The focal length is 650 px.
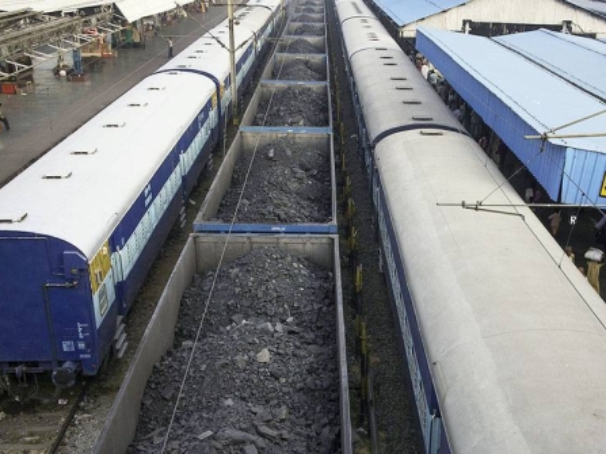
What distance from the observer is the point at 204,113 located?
789 inches

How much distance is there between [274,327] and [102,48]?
1471 inches

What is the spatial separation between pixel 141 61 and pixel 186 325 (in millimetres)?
36218

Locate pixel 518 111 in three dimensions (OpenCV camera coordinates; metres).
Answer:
(4.74, -2.53, 14.20)

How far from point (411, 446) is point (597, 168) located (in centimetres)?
595

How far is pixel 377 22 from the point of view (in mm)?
40320

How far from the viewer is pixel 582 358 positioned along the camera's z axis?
6614mm

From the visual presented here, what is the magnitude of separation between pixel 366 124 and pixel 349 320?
6695mm

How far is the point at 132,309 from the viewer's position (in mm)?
13996

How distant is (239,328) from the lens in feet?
35.8

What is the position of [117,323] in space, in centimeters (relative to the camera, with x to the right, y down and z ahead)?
(-333, 172, 1160)

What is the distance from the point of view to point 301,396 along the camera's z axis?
952 centimetres

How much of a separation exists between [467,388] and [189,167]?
12592mm

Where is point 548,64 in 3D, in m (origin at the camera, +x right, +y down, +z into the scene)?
(7.67, -5.09, 20.18)

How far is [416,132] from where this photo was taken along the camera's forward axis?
1510 centimetres

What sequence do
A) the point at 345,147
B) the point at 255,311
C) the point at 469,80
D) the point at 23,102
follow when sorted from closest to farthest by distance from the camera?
1. the point at 255,311
2. the point at 469,80
3. the point at 345,147
4. the point at 23,102

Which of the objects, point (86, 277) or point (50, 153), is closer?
point (86, 277)

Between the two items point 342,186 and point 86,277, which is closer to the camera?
point 86,277

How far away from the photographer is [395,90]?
64.6 feet

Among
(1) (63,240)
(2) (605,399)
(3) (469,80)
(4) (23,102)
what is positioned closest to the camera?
(2) (605,399)

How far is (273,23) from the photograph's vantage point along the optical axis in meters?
49.6

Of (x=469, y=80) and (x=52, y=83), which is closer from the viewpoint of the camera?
(x=469, y=80)

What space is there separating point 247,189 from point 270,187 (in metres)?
0.66
